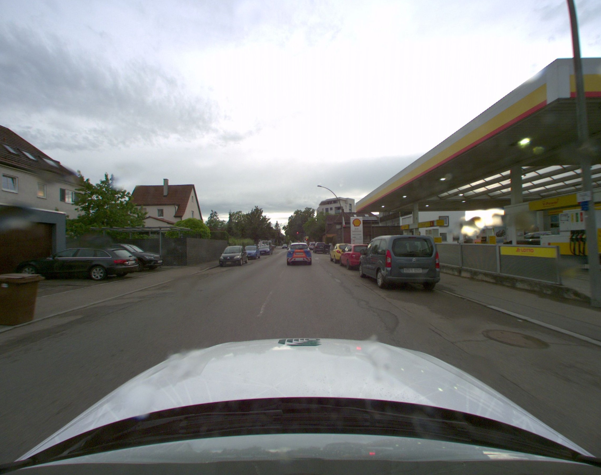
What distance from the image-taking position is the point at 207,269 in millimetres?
16799

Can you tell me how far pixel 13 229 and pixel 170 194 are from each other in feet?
90.3

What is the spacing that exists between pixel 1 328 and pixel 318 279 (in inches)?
349

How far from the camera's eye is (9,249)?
11.6 m

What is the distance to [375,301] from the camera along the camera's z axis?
6.67m

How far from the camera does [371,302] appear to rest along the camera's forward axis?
21.4ft

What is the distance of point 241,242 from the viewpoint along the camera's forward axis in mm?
34509

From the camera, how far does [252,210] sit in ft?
171

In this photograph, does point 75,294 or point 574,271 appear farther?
point 574,271

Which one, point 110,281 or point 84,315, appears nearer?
point 84,315

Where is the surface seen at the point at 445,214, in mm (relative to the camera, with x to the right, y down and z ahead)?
(22489, -3504, 40420)

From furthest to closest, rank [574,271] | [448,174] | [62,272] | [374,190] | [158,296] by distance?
[374,190] → [448,174] → [62,272] → [574,271] → [158,296]

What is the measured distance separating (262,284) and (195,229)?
16615 millimetres

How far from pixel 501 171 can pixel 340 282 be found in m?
11.5

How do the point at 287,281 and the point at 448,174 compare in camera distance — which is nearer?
the point at 287,281

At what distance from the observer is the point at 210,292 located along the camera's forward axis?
334 inches

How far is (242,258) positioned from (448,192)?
18.2 m

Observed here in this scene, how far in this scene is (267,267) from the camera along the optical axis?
17.0m

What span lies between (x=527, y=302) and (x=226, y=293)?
8067 mm

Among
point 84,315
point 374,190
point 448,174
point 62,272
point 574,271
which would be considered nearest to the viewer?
point 84,315

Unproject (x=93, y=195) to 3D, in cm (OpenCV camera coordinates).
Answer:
(-1691, -339, 2069)

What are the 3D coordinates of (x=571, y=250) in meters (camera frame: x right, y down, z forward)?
(10.75, 0.50, 10.41)

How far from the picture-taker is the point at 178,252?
18.1 meters
